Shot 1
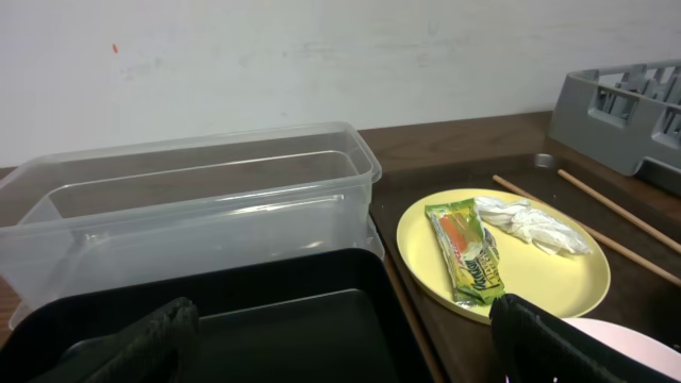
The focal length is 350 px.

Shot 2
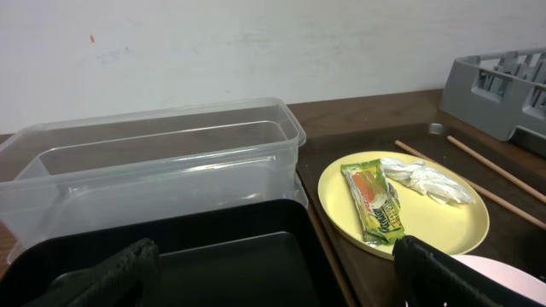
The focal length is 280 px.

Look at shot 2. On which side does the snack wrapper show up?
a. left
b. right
b
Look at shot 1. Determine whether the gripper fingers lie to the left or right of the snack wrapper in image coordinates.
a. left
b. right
a
